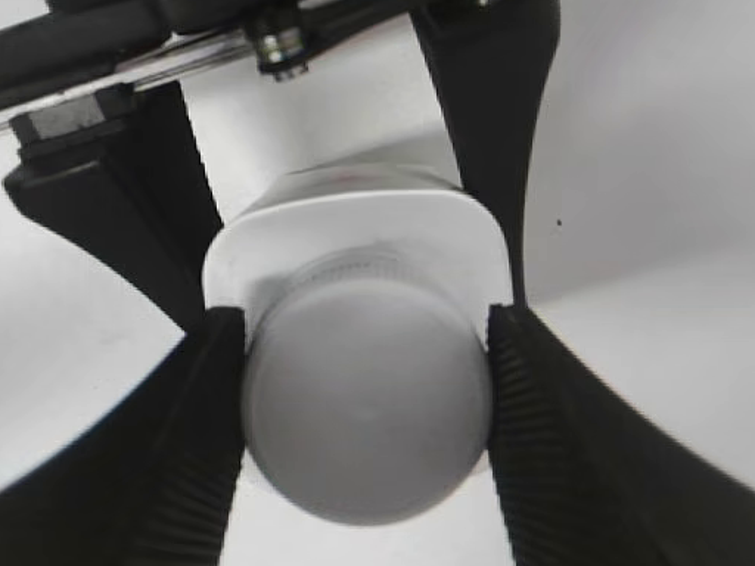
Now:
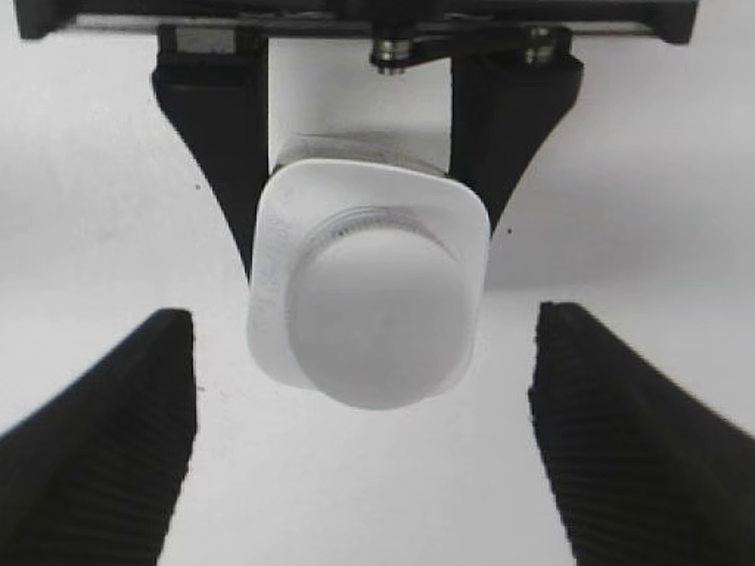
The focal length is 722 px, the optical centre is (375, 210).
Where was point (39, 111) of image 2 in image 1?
[26, 227]
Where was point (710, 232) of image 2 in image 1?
out of view
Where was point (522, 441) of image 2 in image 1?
hidden
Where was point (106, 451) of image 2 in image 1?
on the gripper
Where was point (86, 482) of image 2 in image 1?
on the gripper
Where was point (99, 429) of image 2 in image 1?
on the gripper
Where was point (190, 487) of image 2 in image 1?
out of view
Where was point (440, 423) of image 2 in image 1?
hidden
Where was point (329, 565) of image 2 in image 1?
out of view
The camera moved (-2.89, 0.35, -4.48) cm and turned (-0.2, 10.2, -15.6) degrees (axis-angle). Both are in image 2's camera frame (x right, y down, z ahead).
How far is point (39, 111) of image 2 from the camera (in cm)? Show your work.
Same point in image 1: (26, 227)
Lens distortion: small
Corrected for the turn = (26, 227) rotated by (0.2, -10.2, 15.6) degrees = (-138, 102)
Disparity in x = -138 - 39 = -177 px
Pixels from centre = -138 - 375 = -513 px
Depth = (focal length * move right - pixels from centre * move ahead) / disparity = (722 * (-2.89) - (-513) * (-4.48)) / (-177) = (-2086.58 - 2298.24) / (-177) = -4384.82 / (-177) = 24.8 cm
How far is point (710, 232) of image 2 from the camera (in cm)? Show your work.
Same point in image 1: out of view, so can't triangulate
Depth by eye: about 27.6 cm
